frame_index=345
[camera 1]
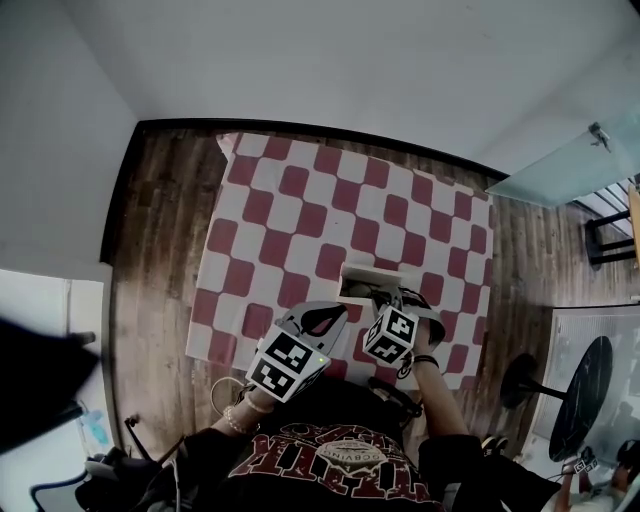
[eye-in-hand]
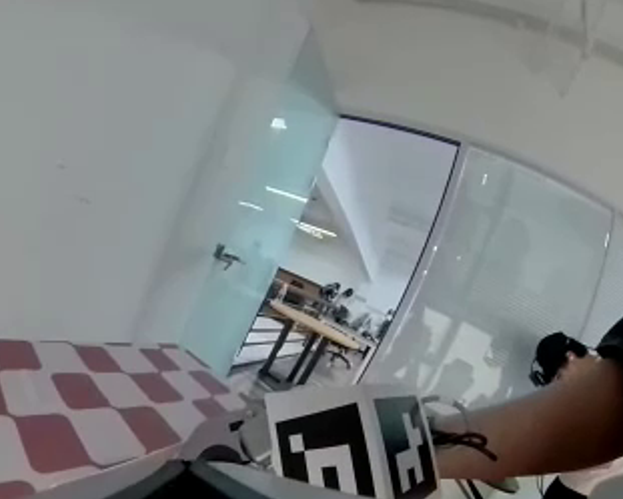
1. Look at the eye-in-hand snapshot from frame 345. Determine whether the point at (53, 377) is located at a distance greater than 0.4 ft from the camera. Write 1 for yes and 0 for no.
1
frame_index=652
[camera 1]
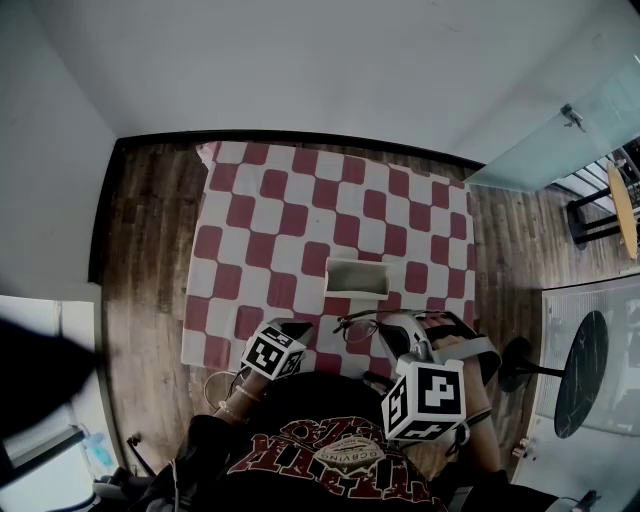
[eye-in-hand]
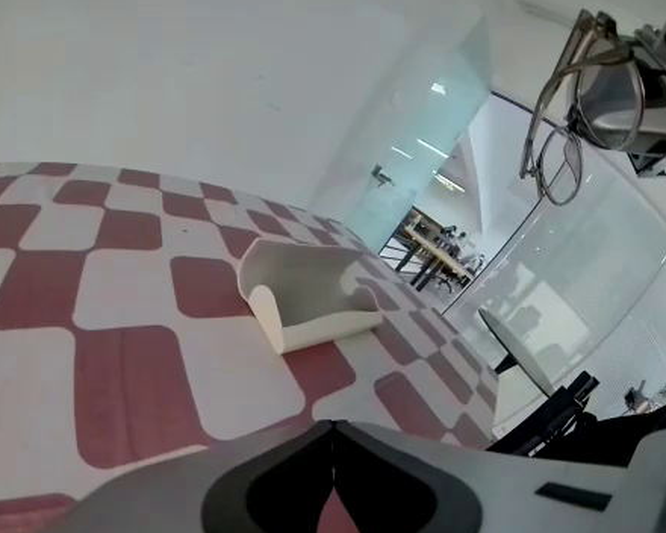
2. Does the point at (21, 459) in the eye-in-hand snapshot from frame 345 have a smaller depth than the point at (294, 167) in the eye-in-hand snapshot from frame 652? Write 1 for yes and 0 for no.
1
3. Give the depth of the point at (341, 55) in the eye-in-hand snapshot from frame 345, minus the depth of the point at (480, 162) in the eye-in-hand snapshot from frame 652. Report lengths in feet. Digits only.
-2.6
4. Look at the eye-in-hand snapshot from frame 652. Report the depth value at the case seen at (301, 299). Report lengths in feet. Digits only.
0.8
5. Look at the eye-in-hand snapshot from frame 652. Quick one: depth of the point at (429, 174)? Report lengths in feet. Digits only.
6.6
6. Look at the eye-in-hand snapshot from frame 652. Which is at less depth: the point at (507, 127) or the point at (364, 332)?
point at (364, 332)
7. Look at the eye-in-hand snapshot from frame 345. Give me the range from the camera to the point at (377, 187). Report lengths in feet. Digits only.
10.0
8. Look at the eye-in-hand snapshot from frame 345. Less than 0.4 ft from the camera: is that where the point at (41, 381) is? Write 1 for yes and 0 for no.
0
